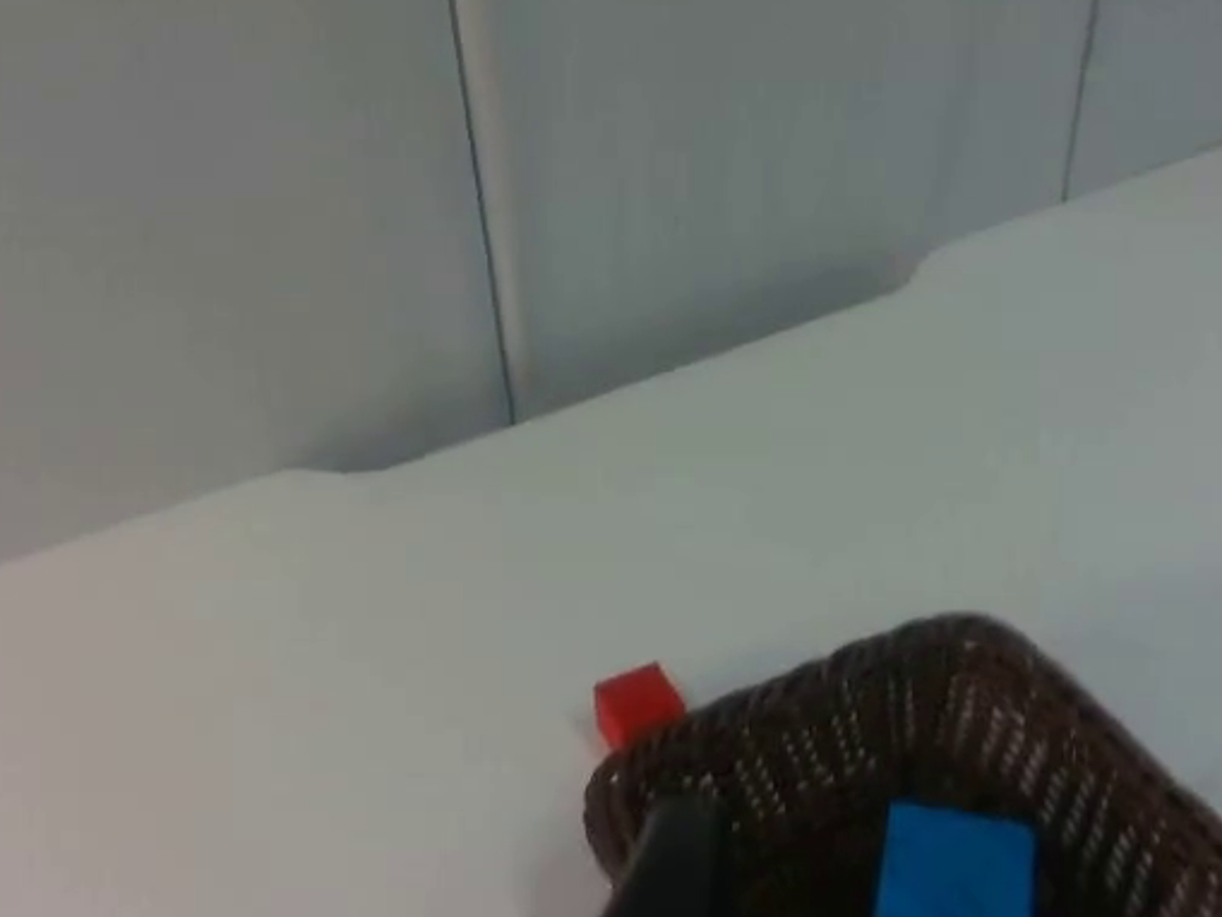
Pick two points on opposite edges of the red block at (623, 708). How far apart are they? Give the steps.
Actual size: about 3.4 cm
Endpoints: (598, 722), (670, 684)
Size in the image = sqrt((670 - 598)^2 + (722 - 684)^2) = 81 px
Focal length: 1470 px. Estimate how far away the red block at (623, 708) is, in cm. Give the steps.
Depth = focal length * actual size / size in the image = 1470 * 3.4 / 81 = 61.7 cm
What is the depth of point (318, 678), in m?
0.66
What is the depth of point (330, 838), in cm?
59.1
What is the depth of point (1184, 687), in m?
0.64
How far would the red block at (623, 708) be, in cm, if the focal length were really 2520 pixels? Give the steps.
Depth = focal length * actual size / size in the image = 2520 * 3.4 / 81 = 105.8 cm
